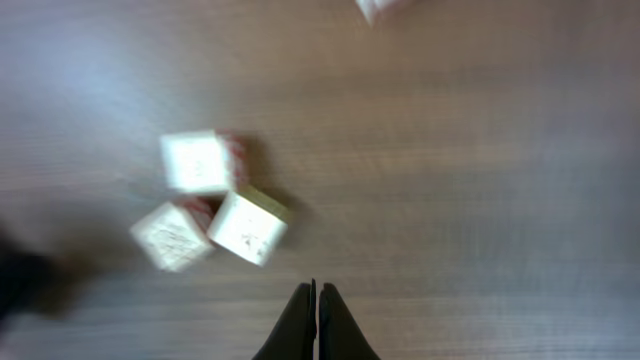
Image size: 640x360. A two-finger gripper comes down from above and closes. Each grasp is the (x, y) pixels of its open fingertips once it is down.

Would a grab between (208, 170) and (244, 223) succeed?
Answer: No

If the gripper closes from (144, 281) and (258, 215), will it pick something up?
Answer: No

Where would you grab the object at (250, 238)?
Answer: [[203, 265], [235, 127]]

